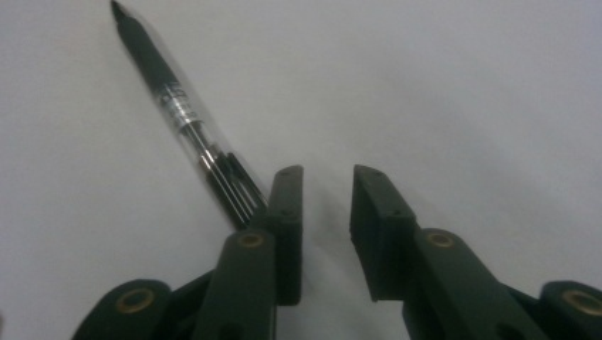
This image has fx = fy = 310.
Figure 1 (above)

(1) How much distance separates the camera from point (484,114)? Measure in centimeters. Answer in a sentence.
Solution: The image puts point (484,114) at a depth of 13.9 cm.
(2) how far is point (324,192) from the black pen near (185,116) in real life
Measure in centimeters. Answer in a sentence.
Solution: As the crow flies, the black pen near (185,116) to point (324,192) is 6.3 cm.
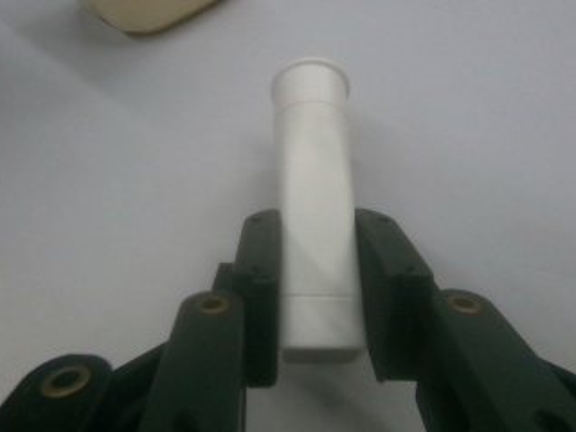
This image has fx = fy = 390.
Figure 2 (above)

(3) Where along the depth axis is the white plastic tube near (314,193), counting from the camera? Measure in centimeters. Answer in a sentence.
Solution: The z-distance from the camera to the white plastic tube near (314,193) is 8.5 cm.
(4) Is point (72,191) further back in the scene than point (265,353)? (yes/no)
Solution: Yes.
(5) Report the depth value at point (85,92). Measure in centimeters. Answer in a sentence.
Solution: The camera sees point (85,92) at a depth of 18.1 cm.
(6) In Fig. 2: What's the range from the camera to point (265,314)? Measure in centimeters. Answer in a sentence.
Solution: The distance from the camera to point (265,314) is 6.9 cm.
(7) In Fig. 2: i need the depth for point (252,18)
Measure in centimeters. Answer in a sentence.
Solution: Point (252,18) appears at a camera distance of 20.8 cm.
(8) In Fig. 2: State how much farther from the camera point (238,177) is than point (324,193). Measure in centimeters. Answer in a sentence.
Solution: How much farther point (238,177) is than point (324,193) from the camera: 6.0 cm.
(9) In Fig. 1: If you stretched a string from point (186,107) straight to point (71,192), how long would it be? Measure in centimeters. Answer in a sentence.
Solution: The distance separating point (186,107) and point (71,192) is roughly 5.6 cm.
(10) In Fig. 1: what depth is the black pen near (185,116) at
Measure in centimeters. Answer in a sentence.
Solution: The black pen near (185,116) appears at a camera distance of 12.1 cm.
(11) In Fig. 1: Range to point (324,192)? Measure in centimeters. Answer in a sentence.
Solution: The camera sees point (324,192) at a depth of 12.6 cm.
